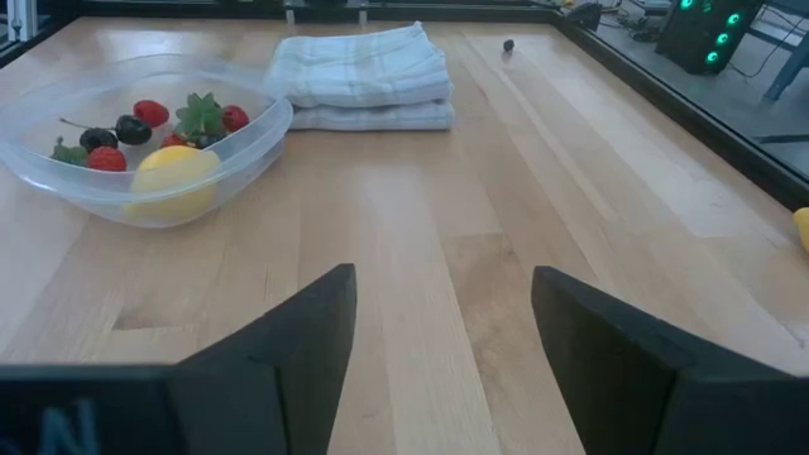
How far is the white-and-grey cloth seen at <360, 82> beyond where the jaws currently end, along the gripper axis?
A) 28.4 cm
B) 62.0 cm
C) 13.0 cm
A) 28.4 cm
How far is it from the fingertips to the container seen at <190, 187>?
A) 19.6 cm
B) 35.1 cm
A) 19.6 cm
What's the approach distance from the fingertips to the yellow lemon seen at <178, 164>?
A) 8.1 cm
B) 14.2 cm
C) 25.0 cm
D) 4.6 cm
B) 14.2 cm
gripper to the white-and-grey cloth seen at <360, 82>: go left or go right?
A) left
B) right
A) left
Sideways distance, fingertips to the yellow lemon seen at <178, 164>?
A) left by 14.3 cm
B) right by 14.3 cm
A) left by 14.3 cm
